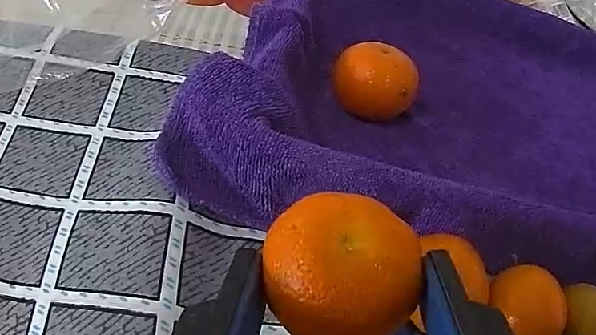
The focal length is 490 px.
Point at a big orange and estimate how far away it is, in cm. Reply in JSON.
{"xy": [338, 255], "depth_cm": 10.7}
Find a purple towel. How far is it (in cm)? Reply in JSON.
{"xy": [520, 147], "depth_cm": 25.3}
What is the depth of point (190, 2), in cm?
29.6
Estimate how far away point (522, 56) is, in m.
0.333
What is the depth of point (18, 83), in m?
0.193
